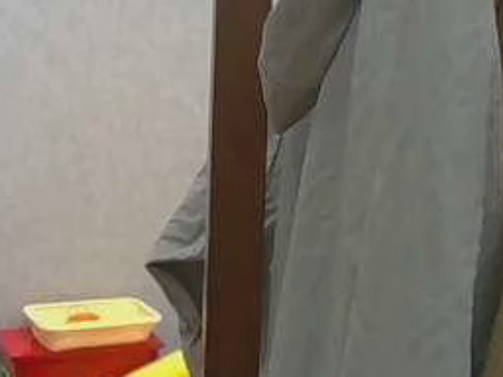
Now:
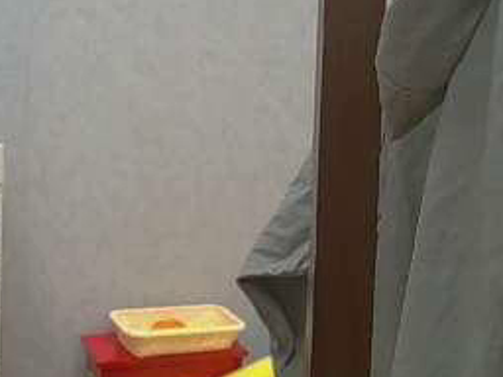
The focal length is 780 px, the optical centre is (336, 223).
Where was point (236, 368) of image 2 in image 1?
[153, 359]
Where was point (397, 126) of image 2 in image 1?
[279, 121]
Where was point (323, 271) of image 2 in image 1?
[217, 254]
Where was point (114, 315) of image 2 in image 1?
[28, 309]
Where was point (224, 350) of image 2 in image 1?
[140, 342]
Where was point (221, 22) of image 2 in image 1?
[134, 18]
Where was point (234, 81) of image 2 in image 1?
[148, 76]
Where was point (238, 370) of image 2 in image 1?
[155, 361]
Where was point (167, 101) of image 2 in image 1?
[80, 95]
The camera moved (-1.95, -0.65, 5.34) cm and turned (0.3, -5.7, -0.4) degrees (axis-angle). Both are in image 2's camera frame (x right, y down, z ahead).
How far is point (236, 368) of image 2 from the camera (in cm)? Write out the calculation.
Match in image 1: (153, 359)
Lens distortion: small
Corrected for the turn = (153, 359) rotated by (-0.3, 5.7, 0.4) degrees = (232, 360)
Shift in y = 360 − 368 = -8 px, too small to triangulate
Estimated depth ≈ 181.5 cm
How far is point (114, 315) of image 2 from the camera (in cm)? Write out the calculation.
Match in image 1: (28, 309)
Lens distortion: small
Corrected for the turn = (28, 309) rotated by (-0.3, 5.7, 0.4) degrees = (114, 308)
Shift in y = 308 − 315 = -7 px, too small to triangulate
Estimated depth ≈ 185.1 cm
